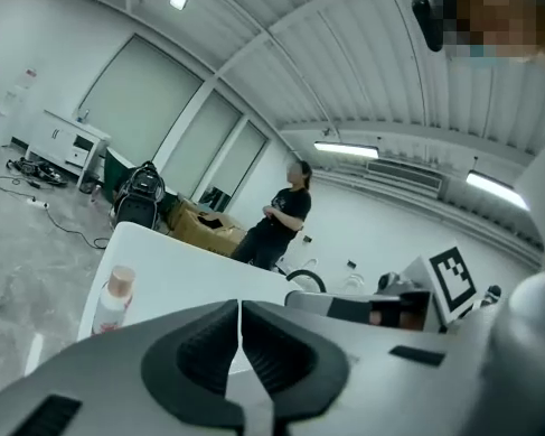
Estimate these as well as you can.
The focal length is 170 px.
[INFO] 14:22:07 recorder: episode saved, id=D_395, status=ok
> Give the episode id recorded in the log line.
The id is D_395.
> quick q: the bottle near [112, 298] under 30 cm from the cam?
yes
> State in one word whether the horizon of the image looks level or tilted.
Tilted
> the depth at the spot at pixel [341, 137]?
301 cm
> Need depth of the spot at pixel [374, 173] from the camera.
306 cm
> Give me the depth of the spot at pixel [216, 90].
275 cm
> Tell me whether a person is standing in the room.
Yes, a person in dark clothes is standing in the room.
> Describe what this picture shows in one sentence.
A tilted wide-angle view past a dark gripper shows a white table with a bottle on it, a person in dark clothes standing behind it, and a room with a ribbed ceiling and long lights.
